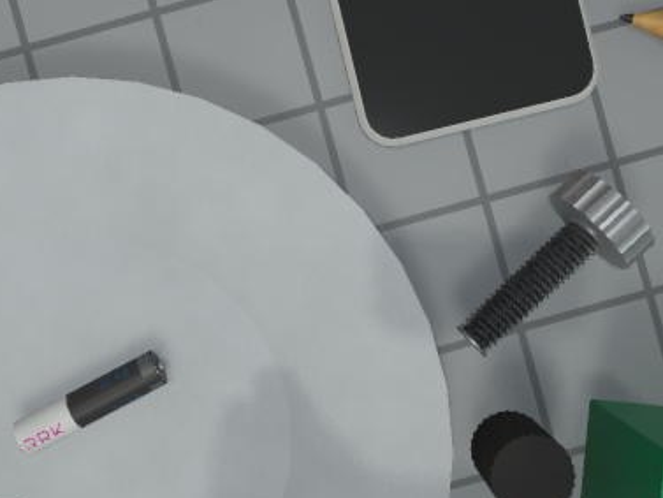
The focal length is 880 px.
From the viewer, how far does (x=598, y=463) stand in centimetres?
25.3

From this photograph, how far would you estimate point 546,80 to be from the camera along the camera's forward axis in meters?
0.251

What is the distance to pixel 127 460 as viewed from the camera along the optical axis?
10.10 inches

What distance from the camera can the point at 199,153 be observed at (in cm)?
24.3

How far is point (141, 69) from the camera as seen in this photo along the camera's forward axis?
25.5 centimetres

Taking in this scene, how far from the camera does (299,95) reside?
0.257 m

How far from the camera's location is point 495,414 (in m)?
0.263

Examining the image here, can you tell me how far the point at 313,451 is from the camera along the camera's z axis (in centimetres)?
25.6

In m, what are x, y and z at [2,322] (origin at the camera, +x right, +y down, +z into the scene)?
(-0.095, 0.021, 0.253)
